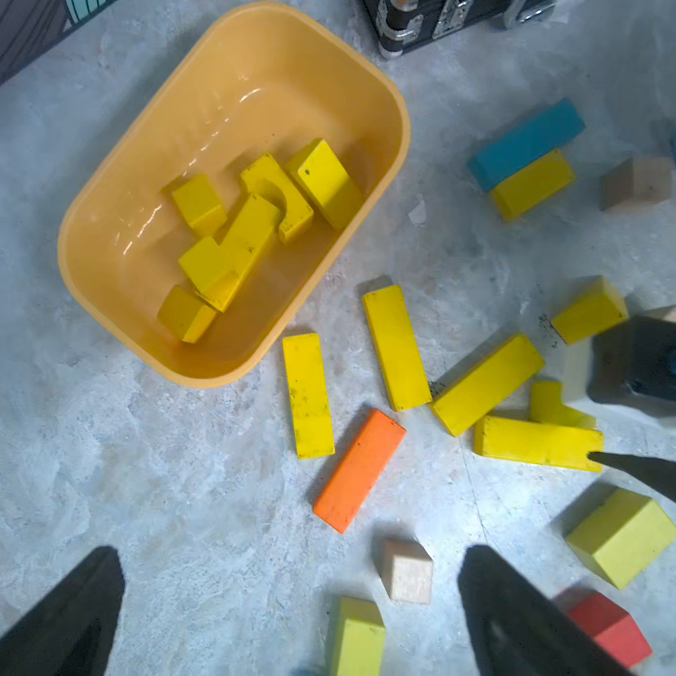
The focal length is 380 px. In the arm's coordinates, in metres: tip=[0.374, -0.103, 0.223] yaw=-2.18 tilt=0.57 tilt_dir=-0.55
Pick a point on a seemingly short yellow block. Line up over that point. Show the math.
Seemingly short yellow block: pixel (314, 432)
Spot straight below the gripper: (300, 439)
Offset right in the picture ≈ 0.009 m
Offset up in the picture ≈ 0.004 m
Picture right, in the arm's axes = (cos(yaw), sin(yaw)) = (cos(-2.18), sin(-2.18)) = (-0.572, -0.820)
Picture up, in the arm's axes = (-sin(yaw), cos(yaw)) = (0.820, -0.572)
Move = offset right × picture right + offset up × picture up = 0.009 × (-0.572, -0.820) + 0.004 × (0.820, -0.572) = (-0.002, -0.010) m
Goal = tip + move = (0.374, -0.103) + (-0.002, -0.010) = (0.372, -0.113) m
Distance to move = √((-0.002)² + (-0.010)²) = 0.010 m
Lined up already (within 0.02 m)? 0.010 < 0.02, so yes
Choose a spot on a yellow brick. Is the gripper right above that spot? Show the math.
Yellow brick: pixel (471, 397)
Spot straight below the gripper: (300, 439)
Offset right in the picture ≈ 0.132 m
Offset up in the picture ≈ 0.029 m
Picture right, in the arm's axes = (cos(yaw), sin(yaw)) = (cos(-2.18), sin(-2.18)) = (-0.572, -0.820)
Picture up, in the arm's axes = (-sin(yaw), cos(yaw)) = (0.820, -0.572)
Move = offset right × picture right + offset up × picture up = 0.132 × (-0.572, -0.820) + 0.029 × (0.820, -0.572) = (-0.052, -0.125) m
Goal = tip + move = (0.374, -0.103) + (-0.052, -0.125) = (0.322, -0.228) m
Distance to move = √((-0.052)² + (-0.125)²) = 0.135 m
Lined up (within 0.02 m)? 0.135 ≥ 0.02, so no
